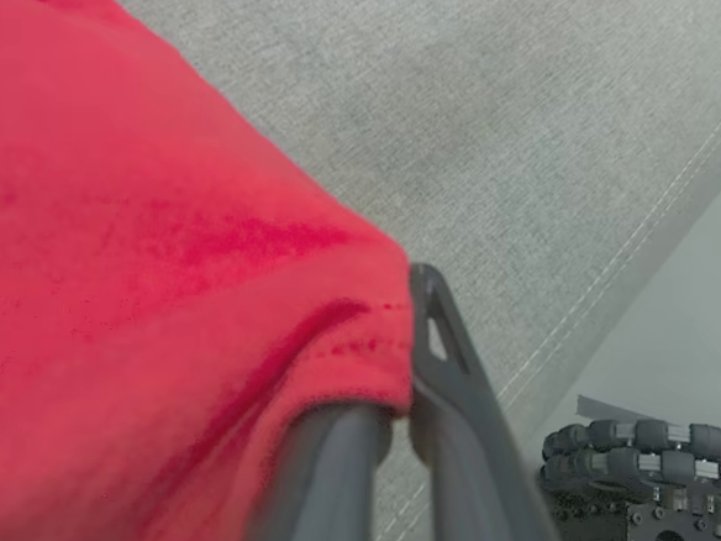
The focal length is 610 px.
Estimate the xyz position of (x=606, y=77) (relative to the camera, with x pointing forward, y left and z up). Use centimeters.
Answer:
(27.0, -11.3, 8.9)

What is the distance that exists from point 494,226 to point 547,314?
0.038 metres

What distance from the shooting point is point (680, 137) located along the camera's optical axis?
275 mm

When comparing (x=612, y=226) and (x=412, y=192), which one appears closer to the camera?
(x=412, y=192)

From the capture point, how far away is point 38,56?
149 mm

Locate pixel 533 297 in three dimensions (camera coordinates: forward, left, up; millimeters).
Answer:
(221, -64, -10)

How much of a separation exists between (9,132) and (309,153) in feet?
0.294

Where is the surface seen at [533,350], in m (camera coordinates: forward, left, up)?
(0.217, -0.063, -0.028)

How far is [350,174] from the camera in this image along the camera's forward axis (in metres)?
0.203

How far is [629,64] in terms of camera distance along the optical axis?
27.8 centimetres

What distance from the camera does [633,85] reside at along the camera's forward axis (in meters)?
0.275

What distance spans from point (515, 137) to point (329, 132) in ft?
0.260

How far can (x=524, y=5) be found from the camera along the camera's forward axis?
0.265 metres

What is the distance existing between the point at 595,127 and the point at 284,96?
0.451 feet

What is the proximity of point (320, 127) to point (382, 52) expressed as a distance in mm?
46

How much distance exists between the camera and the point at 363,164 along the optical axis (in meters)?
0.206

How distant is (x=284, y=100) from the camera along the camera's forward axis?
0.669 ft

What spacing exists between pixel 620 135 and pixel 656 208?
3.6cm

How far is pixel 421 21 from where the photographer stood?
0.239 m
